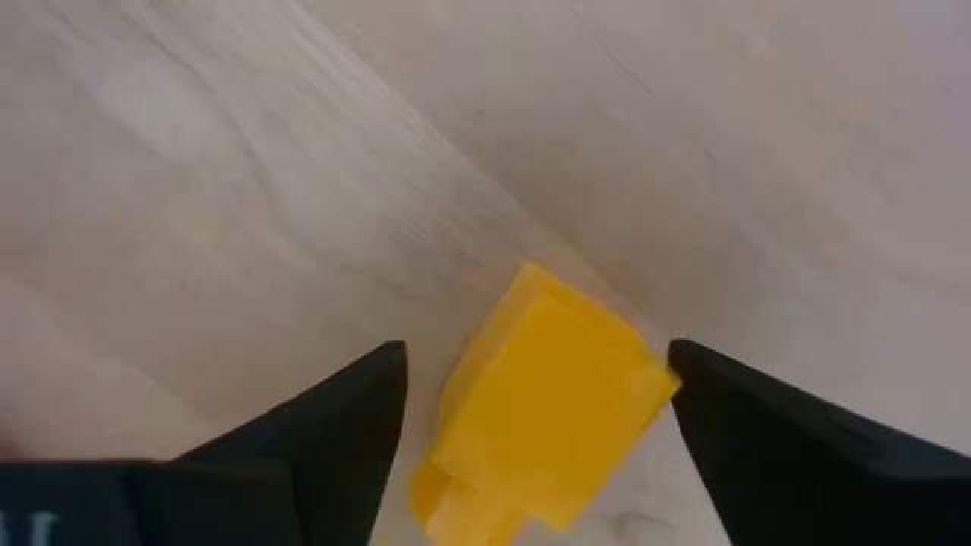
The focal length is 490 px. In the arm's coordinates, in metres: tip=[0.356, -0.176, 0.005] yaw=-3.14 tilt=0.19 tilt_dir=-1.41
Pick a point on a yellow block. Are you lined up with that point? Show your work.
Yellow block: pixel (545, 398)
Spot straight below the gripper: (535, 359)
Gap right in the image ≈ 0.001 m
Gap up in the image ≈ 0.000 m
Image right, in the arm's axes = (cos(yaw), sin(yaw)) = (cos(-3.14), sin(-3.14)) = (-1.000, -0.002)
Image up, in the arm's axes = (-sin(yaw), cos(yaw)) = (0.002, -1.000)
Move = gap right · image right + gap up · image up = 0.001 · (-1.000, -0.002) + 0.000 · (0.002, -1.000) = (-0.001, 0.000) m
Target = tip + move = (0.356, -0.176) + (-0.001, 0.000) = (0.355, -0.176) m
Length of the move = √((-0.001)² + 0.000²) = 0.001 m
Lined up (within 0.02 m)? 0.001 < 0.02, so yes
